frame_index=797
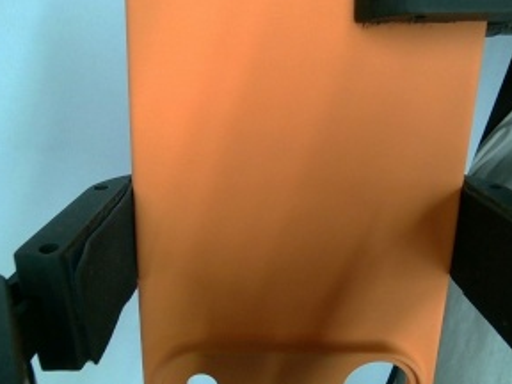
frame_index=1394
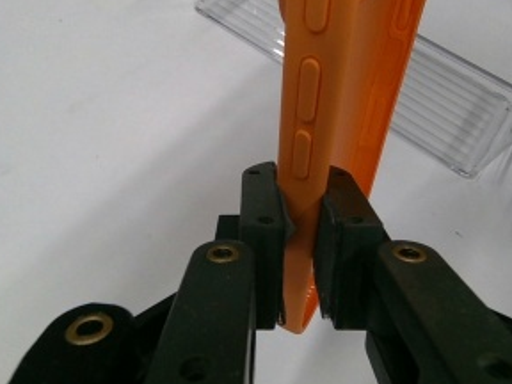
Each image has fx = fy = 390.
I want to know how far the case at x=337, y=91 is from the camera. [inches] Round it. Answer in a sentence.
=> Looking through the camera, the case at x=337, y=91 is about 3 inches away.
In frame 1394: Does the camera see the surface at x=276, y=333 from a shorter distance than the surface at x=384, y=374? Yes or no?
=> no
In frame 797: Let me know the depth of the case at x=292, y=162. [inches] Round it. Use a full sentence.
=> The camera's distance to the case at x=292, y=162 comes out to 3 inches.
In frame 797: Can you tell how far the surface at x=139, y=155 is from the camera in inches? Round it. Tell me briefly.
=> The surface at x=139, y=155 sits 3 inches from the camera.
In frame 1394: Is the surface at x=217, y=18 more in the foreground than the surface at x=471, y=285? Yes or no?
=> no
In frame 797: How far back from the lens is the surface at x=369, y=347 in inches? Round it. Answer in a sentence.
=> In camera coordinates, the surface at x=369, y=347 has a depth of 4 inches.
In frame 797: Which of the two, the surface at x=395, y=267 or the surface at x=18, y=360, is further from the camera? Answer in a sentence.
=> Comparing how far the surface at x=395, y=267 and the surface at x=18, y=360 are from the camera, the farther is the surface at x=395, y=267.
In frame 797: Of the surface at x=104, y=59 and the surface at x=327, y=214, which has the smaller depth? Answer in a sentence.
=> Between the surface at x=104, y=59 and the surface at x=327, y=214, the one more in the foreground is the surface at x=327, y=214.
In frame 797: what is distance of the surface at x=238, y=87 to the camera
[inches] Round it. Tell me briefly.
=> The surface at x=238, y=87 is at a depth of 3 inches.
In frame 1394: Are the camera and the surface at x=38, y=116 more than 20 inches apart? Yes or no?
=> no
